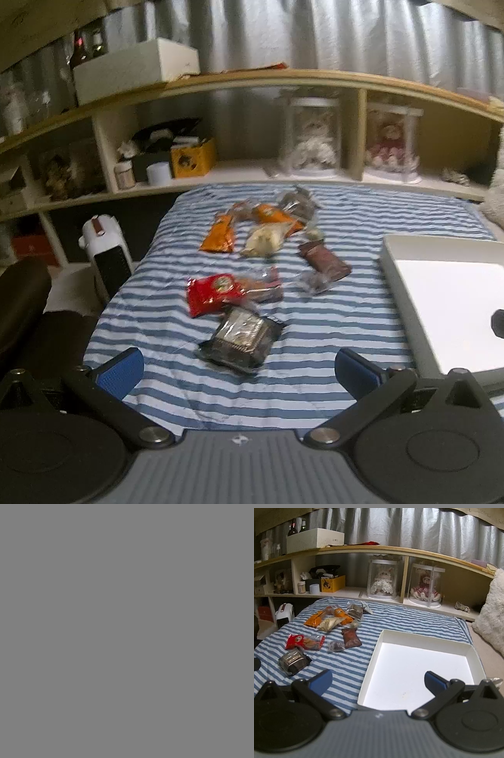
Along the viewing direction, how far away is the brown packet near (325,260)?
0.456 metres.

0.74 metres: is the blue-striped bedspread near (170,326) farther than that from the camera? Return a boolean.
False

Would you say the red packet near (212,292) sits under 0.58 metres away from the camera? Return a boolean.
True

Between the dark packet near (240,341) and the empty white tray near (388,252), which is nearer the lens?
The dark packet.

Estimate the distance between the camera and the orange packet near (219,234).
0.488 metres.

